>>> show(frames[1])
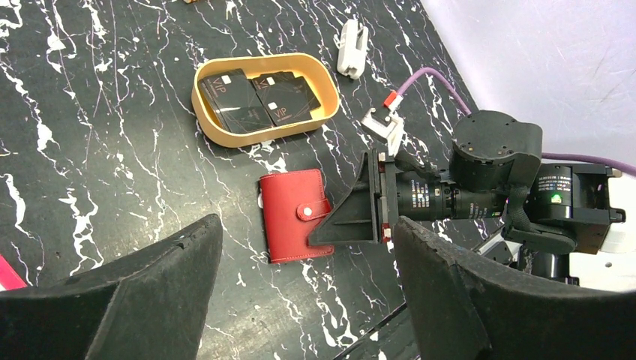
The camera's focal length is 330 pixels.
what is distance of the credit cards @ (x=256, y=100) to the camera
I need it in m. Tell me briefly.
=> The credit cards @ (x=256, y=100) sits about 0.410 meters away.
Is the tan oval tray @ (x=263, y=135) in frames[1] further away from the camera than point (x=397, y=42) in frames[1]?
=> nope
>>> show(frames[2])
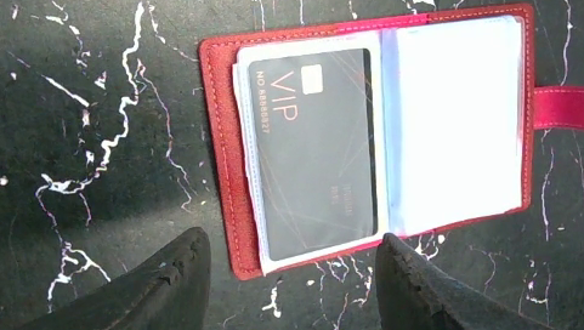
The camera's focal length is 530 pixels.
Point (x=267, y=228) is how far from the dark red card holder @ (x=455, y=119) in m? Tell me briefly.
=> I'd say 0.099 meters.
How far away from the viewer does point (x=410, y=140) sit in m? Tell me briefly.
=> Estimated at 0.235 meters.
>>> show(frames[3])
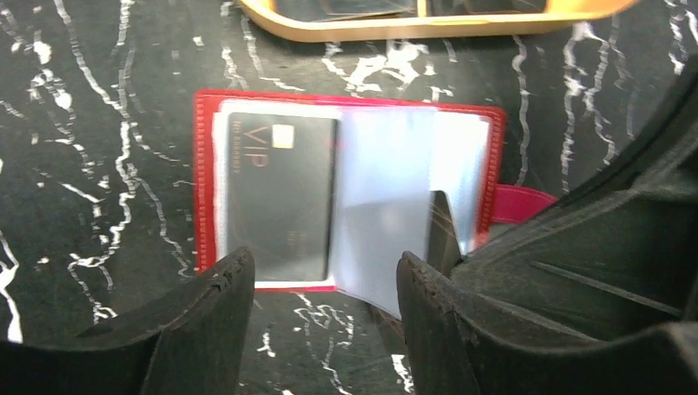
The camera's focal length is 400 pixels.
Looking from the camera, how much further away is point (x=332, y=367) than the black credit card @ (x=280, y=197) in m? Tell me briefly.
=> Looks like 0.037 meters.
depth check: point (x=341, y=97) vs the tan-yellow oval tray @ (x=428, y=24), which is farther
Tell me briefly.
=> My answer is point (x=341, y=97).
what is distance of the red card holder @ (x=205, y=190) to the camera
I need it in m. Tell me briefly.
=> Maybe 0.199 meters.
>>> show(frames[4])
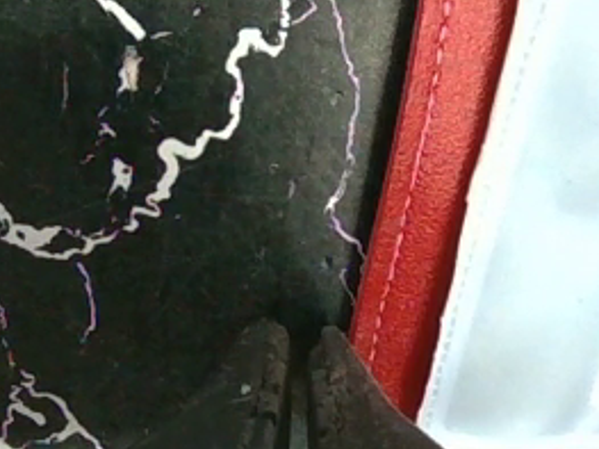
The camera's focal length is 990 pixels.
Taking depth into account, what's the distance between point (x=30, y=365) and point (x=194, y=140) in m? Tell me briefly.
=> About 0.044 meters apart.
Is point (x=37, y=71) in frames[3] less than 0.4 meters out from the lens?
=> yep
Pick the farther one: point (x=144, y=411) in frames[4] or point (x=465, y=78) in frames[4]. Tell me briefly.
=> point (x=144, y=411) in frames[4]
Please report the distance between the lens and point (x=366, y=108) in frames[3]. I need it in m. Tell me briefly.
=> Close to 0.203 meters.
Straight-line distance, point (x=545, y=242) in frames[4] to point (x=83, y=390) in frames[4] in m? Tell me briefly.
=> About 0.073 meters.
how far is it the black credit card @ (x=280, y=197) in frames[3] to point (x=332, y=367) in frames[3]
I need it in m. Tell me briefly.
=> ~0.111 meters
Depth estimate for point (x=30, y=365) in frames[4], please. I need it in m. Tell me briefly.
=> 0.148 meters.
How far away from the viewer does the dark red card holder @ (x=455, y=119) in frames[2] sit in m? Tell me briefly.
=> Roughly 0.240 meters from the viewpoint.
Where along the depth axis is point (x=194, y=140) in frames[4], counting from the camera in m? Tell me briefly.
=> Looks like 0.134 meters.
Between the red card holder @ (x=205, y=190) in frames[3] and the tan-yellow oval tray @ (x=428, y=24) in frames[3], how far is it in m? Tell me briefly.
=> approx 0.128 meters
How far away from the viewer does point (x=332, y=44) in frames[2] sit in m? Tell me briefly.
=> Close to 0.215 meters.
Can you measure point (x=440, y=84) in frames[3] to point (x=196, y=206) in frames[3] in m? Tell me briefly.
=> 0.141 meters
